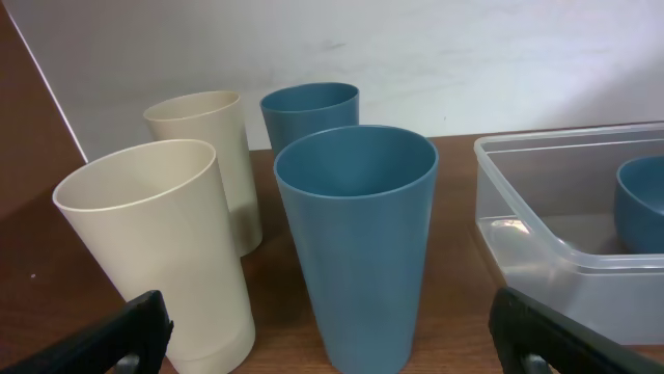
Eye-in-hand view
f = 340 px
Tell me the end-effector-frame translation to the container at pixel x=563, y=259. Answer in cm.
14.7 cm right / 6.1 cm down / 10.0 cm forward
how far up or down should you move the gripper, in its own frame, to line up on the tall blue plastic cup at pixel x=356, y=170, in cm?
2.3 cm down
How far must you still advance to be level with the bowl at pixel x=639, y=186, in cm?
approximately 20.7 cm
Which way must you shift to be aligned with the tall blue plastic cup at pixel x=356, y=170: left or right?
right
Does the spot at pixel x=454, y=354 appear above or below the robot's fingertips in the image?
below
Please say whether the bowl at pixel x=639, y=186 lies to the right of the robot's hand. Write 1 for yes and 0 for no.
1
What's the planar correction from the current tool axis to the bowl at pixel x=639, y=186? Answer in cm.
28.3 cm right / 6.2 cm down
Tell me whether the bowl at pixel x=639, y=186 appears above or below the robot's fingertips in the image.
above
